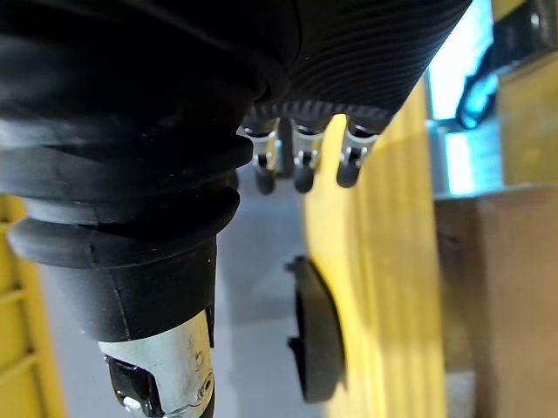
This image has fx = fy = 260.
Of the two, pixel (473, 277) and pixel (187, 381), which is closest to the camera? pixel (187, 381)
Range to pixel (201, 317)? ~8.3 centimetres
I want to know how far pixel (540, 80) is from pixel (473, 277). ~37.2 centimetres
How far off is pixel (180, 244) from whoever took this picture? ~6.4 centimetres
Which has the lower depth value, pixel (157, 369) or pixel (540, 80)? pixel (157, 369)
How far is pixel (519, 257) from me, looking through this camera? ~41.4 centimetres
